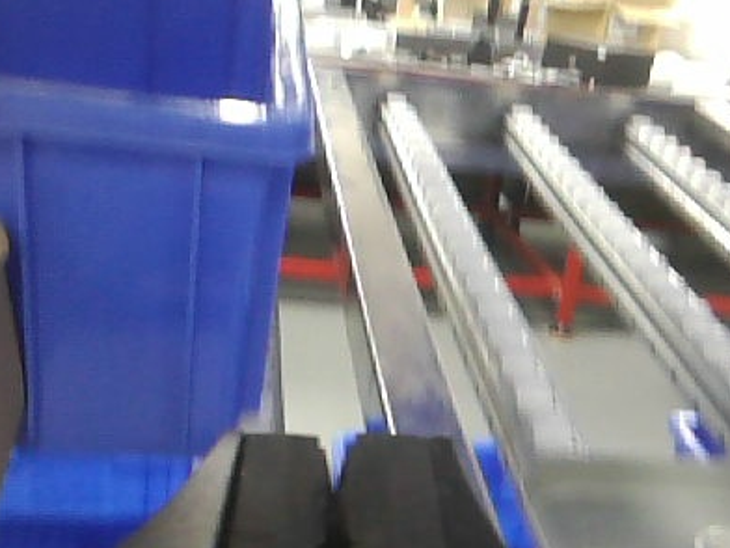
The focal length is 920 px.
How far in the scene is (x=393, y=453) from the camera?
0.11 metres

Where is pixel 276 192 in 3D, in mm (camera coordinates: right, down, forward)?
(-35, -32, 365)

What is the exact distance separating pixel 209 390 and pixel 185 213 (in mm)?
92

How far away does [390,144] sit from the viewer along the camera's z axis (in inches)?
40.35

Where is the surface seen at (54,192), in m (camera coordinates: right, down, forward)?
(-0.120, -0.031, 0.351)

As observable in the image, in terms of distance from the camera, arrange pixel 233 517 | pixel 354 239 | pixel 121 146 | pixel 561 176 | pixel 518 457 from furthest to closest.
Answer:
pixel 561 176 → pixel 354 239 → pixel 518 457 → pixel 121 146 → pixel 233 517

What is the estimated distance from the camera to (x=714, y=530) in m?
0.45

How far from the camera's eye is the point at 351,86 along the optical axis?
1.14m

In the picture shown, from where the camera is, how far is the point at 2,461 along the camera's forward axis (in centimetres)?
37.4

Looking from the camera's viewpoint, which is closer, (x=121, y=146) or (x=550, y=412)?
(x=121, y=146)

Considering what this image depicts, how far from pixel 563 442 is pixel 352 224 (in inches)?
11.06

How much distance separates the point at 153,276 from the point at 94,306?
0.03 m

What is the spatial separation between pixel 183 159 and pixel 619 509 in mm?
271

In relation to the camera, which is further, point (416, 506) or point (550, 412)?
point (550, 412)

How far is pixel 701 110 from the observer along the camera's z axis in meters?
1.20

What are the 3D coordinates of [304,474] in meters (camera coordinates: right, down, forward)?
(-0.007, 0.024, 0.111)

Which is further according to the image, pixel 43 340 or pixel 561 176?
pixel 561 176

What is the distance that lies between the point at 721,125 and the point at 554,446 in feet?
2.51

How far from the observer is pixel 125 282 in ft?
1.24

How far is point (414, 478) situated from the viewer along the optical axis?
10.8 centimetres

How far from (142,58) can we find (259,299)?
0.43 meters

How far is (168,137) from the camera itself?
337mm

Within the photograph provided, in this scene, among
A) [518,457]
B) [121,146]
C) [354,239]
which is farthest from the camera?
[354,239]
